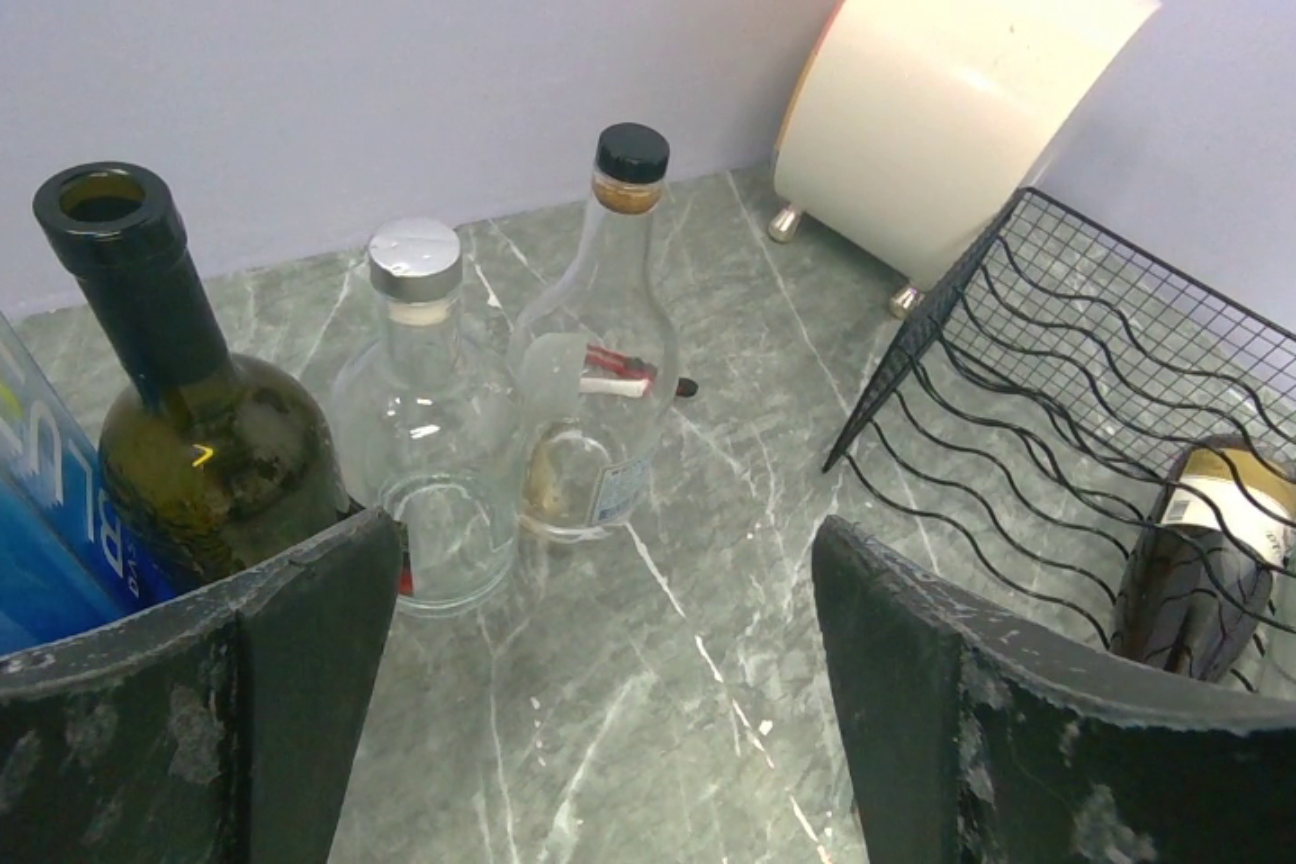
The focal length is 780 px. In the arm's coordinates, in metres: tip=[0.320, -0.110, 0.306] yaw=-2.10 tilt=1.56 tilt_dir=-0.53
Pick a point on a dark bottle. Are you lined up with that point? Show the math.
Dark bottle: at (1179, 625)
Spot straight below the gripper: (528, 843)
Gap right in the image ≈ 0.362 m
Gap up in the image ≈ 0.114 m
Image right, in the arm's axes = (cos(yaw), sin(yaw)) = (cos(-2.10), sin(-2.10)) = (-0.505, -0.863)
Image up, in the arm's axes = (-sin(yaw), cos(yaw)) = (0.863, -0.505)
Move = gap right * image right + gap up * image up = 0.362 * (-0.505, -0.863) + 0.114 * (0.863, -0.505) = (-0.084, -0.370) m
Target = tip + move = (0.320, -0.110) + (-0.084, -0.370) = (0.236, -0.480) m
Distance to move = sqrt((-0.084)^2 + (-0.370)^2) = 0.379 m
Lined up (within 0.02 m)? 0.379 >= 0.02, so no
